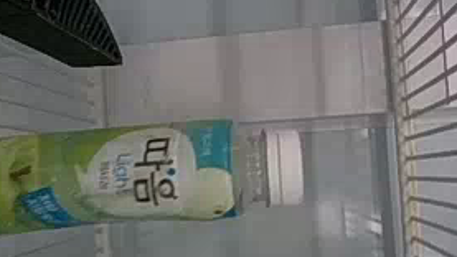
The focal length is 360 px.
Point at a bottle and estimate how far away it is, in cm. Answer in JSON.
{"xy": [195, 170], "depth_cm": 16.7}
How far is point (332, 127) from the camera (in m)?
0.337
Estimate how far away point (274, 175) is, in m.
0.173
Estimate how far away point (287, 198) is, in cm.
17.9
